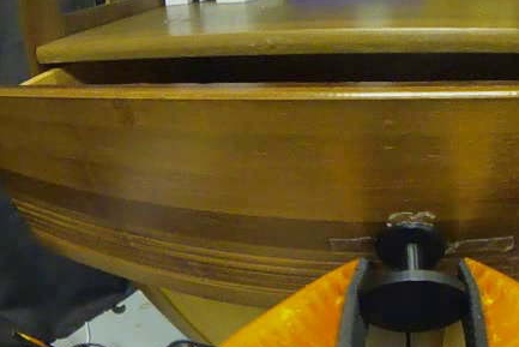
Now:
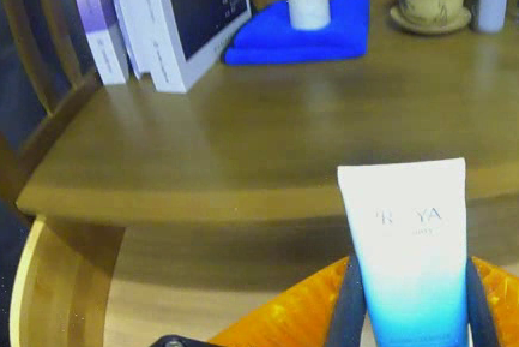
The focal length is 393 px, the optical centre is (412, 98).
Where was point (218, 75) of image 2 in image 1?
[279, 0]
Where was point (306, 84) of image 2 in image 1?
[362, 7]
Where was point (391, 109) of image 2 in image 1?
[445, 5]
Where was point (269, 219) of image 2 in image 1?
[298, 35]
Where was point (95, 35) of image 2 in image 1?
out of view
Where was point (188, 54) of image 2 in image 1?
out of view
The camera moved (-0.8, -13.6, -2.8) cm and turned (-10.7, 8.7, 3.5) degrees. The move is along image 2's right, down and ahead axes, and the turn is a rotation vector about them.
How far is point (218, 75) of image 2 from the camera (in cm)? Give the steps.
Match in image 1: (279, 0)
Lens distortion: too large to triangulate
Depth ≈ 32.5 cm
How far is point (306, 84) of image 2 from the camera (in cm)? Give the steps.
Match in image 1: (362, 7)
Lens distortion: too large to triangulate
Depth ≈ 31.3 cm
